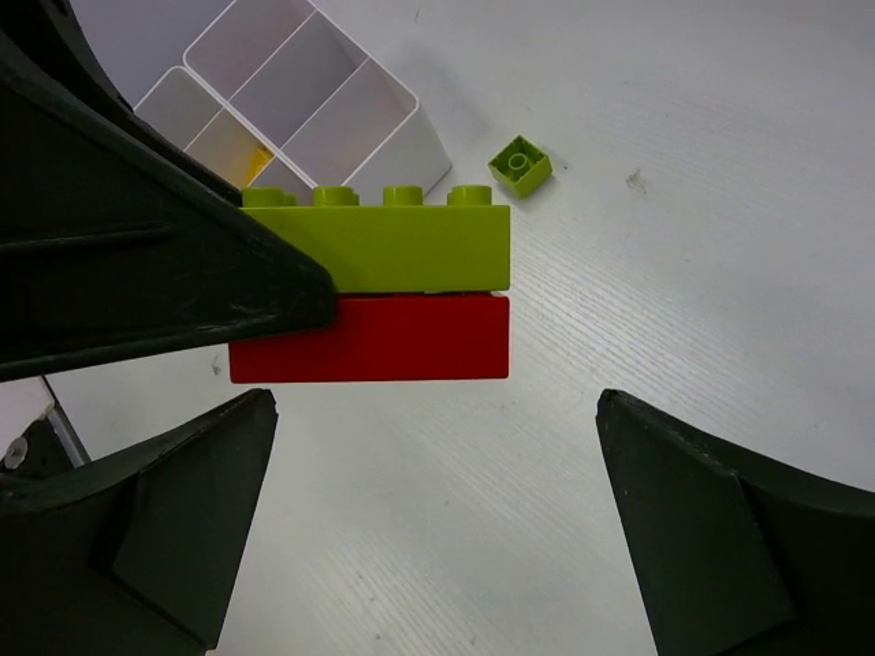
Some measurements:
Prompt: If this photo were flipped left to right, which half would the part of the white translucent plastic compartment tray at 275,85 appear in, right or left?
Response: right

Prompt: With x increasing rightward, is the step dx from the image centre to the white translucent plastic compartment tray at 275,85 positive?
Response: no

